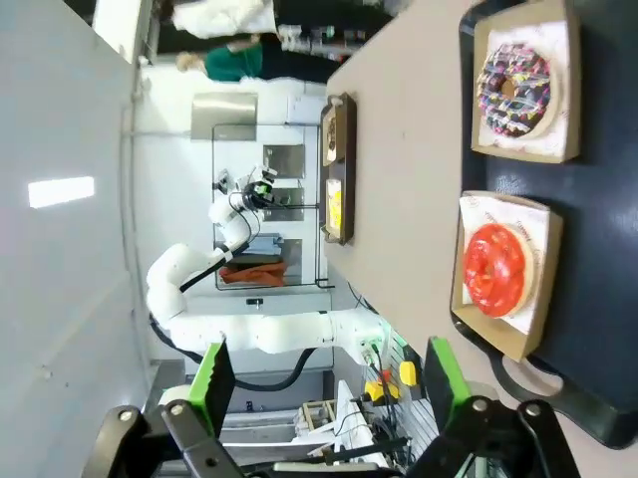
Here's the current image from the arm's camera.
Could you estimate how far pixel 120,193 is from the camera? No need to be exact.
Pixel 120,193 has a depth from the camera of 149 in.
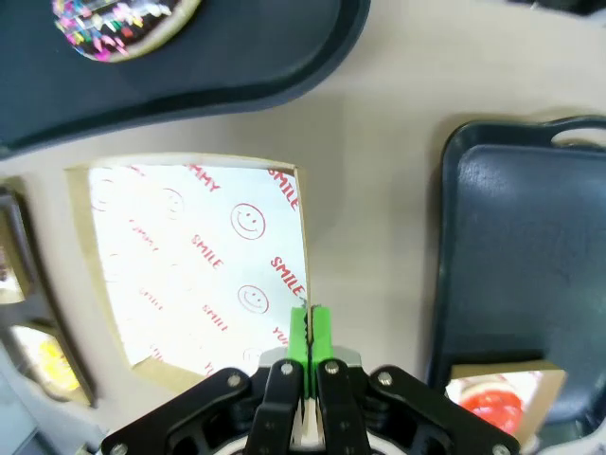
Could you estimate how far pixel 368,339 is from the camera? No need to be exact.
Pixel 368,339 has a depth from the camera of 12 in.
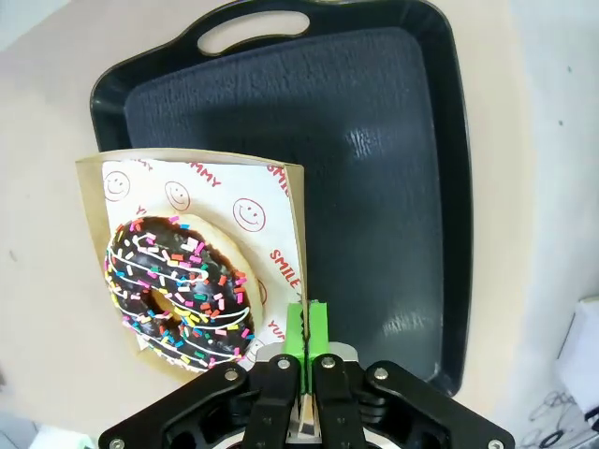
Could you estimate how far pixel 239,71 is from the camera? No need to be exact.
Pixel 239,71 has a depth from the camera of 9 in.
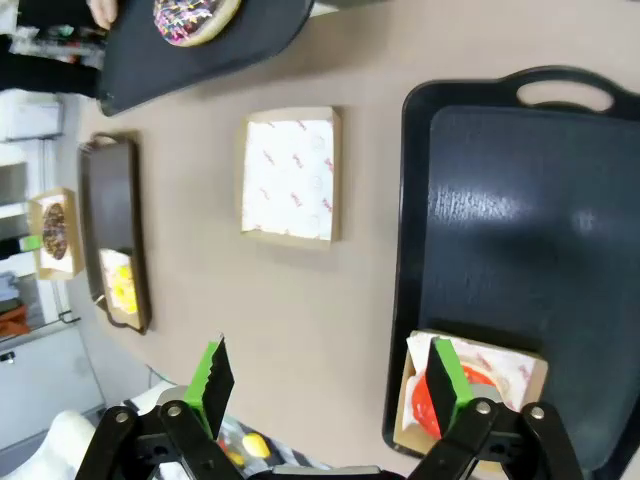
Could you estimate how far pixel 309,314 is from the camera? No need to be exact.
Pixel 309,314 has a depth from the camera of 17 in.
